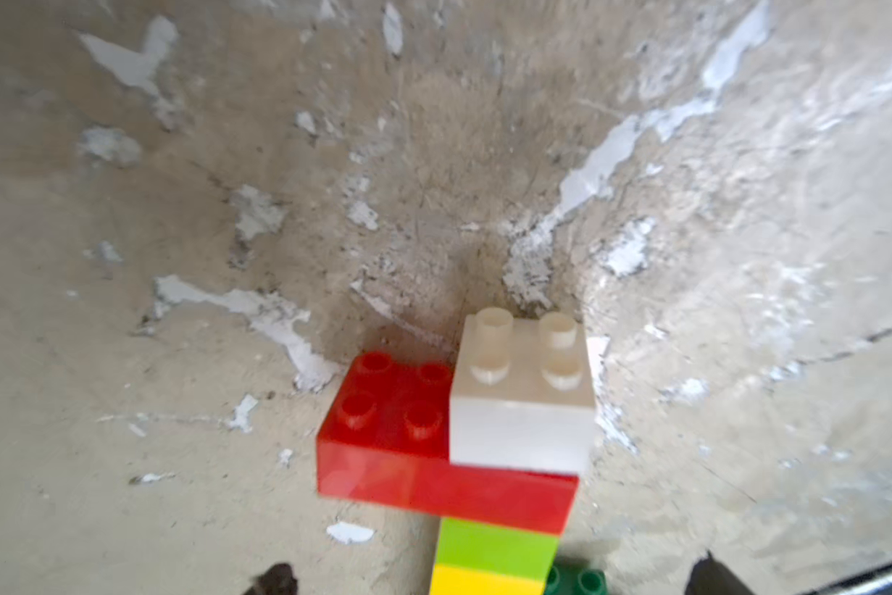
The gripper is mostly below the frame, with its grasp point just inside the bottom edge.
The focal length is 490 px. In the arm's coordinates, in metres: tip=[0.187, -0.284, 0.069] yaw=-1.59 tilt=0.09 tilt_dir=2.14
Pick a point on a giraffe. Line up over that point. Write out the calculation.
Giraffe: pixel (493, 567)
Where the gripper would land: (510, 484)
Gap right in the picture ≈ -0.005 m
Gap up in the picture ≈ -0.033 m
Picture right, in the arm's axes = (cos(yaw), sin(yaw)) = (cos(-1.59), sin(-1.59)) = (-0.019, -1.000)
Picture up, in the arm's axes = (-sin(yaw), cos(yaw)) = (1.000, -0.019)
Move = gap right · picture right + gap up · picture up = -0.005 · (-0.019, -1.000) + (-0.033) · (1.000, -0.019) = (-0.033, 0.006) m
New position = tip + move = (0.187, -0.284) + (-0.033, 0.006) = (0.154, -0.278) m
Length of the move = √((-0.033)² + 0.006²) = 0.034 m
Lined up before moving (within 0.02 m)? 0.034 ≥ 0.02, so no
